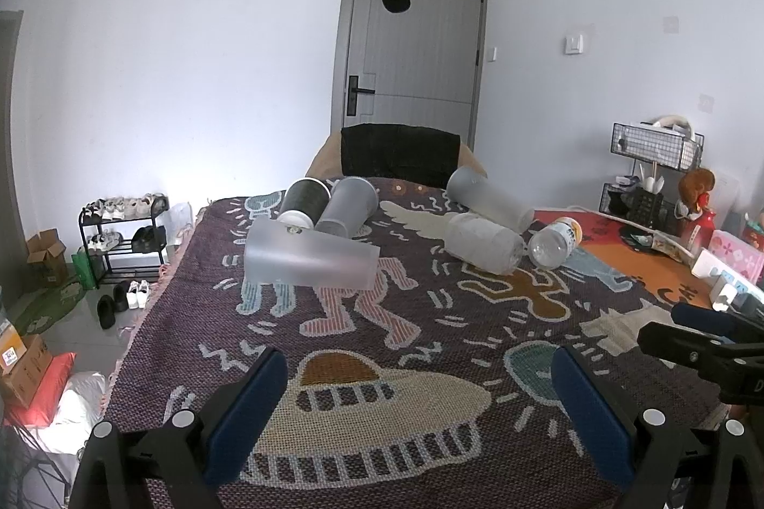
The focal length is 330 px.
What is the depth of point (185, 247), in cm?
42.4
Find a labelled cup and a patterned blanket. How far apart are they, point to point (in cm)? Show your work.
Labelled cup: at (293, 255), depth ≈ 35.9 cm
Patterned blanket: at (419, 449), depth ≈ 21.0 cm
Gap in the image plane ≈ 20.0 cm
Depth gap = 35.9 − 21.0 = 14.9 cm
Total distance = √(gap in the image plane² + depth gap²) = √(20.0² + 14.9²) = 24.9 cm
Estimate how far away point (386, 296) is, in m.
0.396
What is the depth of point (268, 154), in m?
1.705
